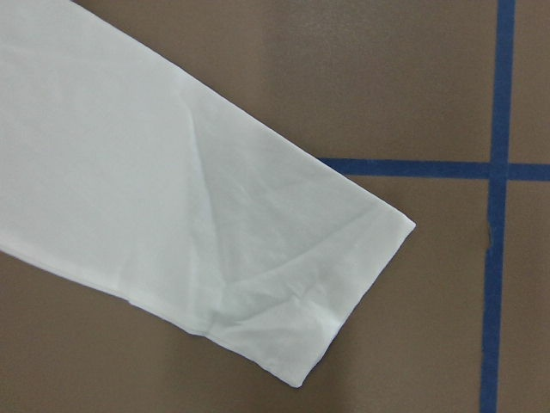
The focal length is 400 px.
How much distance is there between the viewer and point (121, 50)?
260 mm

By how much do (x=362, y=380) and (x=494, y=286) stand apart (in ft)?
0.317

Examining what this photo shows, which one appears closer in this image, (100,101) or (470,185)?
(470,185)

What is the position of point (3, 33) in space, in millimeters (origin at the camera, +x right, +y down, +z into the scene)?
(-188, -118, 271)

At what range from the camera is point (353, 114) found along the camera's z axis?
0.243 m

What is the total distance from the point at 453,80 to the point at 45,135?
263mm

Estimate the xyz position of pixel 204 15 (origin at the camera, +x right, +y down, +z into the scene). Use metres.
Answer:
(-0.046, -0.122, 0.254)

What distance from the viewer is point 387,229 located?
238 mm

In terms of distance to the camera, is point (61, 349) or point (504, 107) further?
point (61, 349)

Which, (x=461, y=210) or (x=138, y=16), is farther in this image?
(x=138, y=16)

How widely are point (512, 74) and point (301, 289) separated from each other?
178 mm

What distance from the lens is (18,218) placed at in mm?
269

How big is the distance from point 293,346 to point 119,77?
20.5cm

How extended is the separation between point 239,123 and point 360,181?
0.275 ft

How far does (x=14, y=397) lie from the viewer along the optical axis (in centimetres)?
26.9

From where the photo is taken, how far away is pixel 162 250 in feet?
0.834

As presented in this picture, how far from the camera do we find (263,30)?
0.820ft

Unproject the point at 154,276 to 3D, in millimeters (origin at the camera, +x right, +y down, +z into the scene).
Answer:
(-78, 46, 255)

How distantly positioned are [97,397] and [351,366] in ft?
0.552

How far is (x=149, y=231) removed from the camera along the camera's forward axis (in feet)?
0.839

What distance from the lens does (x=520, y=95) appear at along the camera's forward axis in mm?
232
